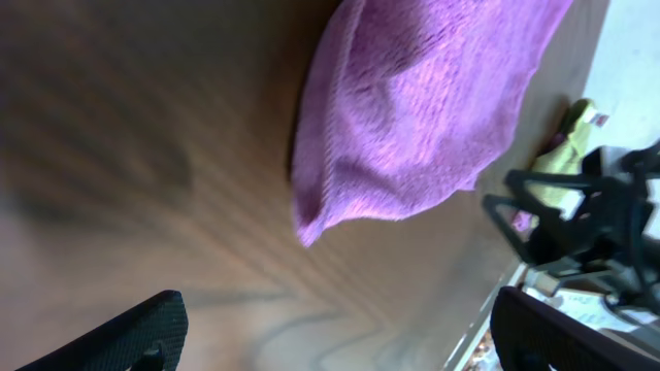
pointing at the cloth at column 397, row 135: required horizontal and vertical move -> 41 mm right; 8 mm up
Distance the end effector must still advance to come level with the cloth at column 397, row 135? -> 131 mm
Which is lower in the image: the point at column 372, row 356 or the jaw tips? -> the point at column 372, row 356
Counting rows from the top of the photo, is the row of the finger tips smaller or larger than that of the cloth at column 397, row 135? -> larger
